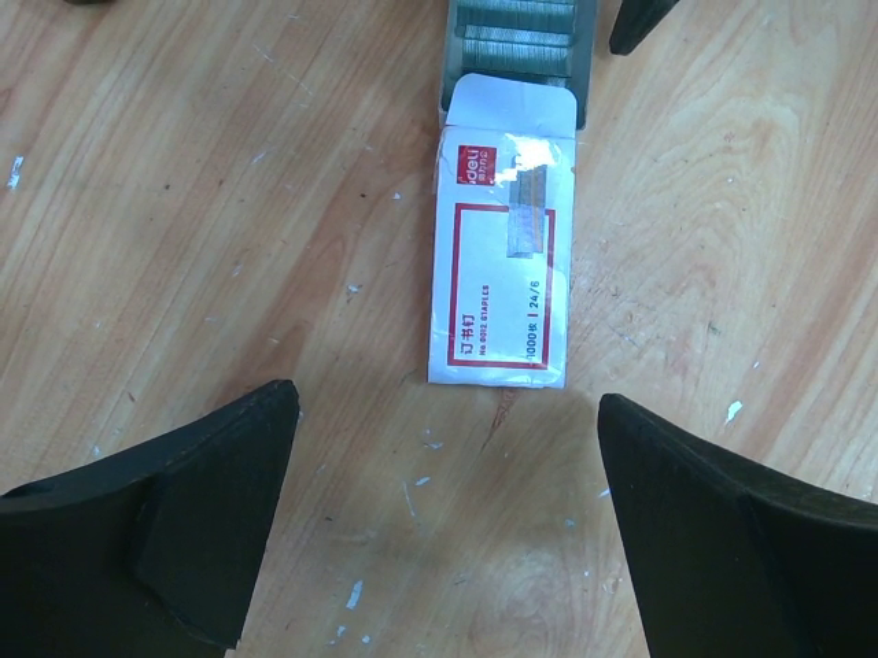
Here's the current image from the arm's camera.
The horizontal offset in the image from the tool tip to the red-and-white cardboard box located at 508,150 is 0.6 inches right.
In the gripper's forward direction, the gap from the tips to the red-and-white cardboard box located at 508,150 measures 1.8 inches.
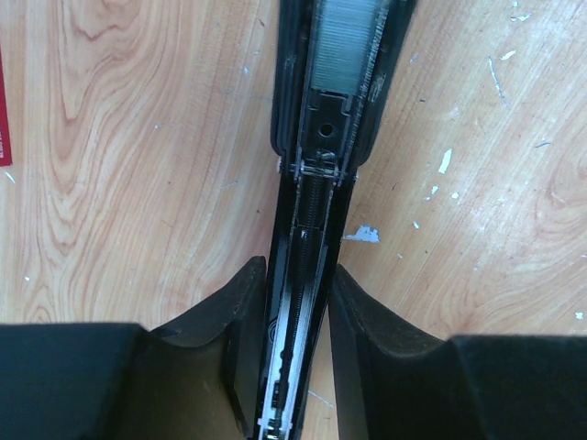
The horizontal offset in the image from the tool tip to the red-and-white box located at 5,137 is 5.9 inches left.
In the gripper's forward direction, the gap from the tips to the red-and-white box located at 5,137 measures 2.6 inches.
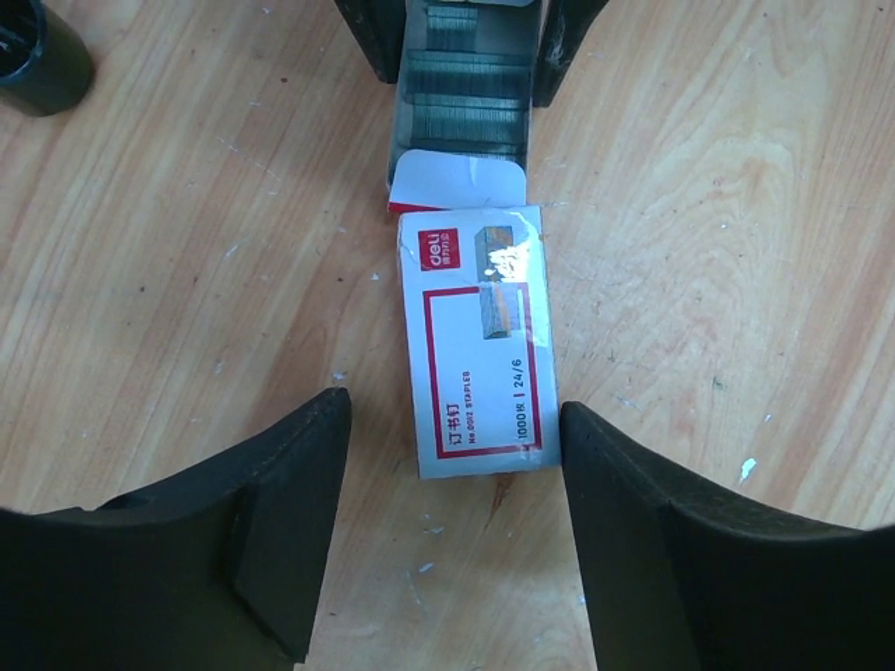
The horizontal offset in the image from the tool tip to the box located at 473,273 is 0.2 inches right.
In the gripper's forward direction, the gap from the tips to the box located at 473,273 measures 0.8 inches.
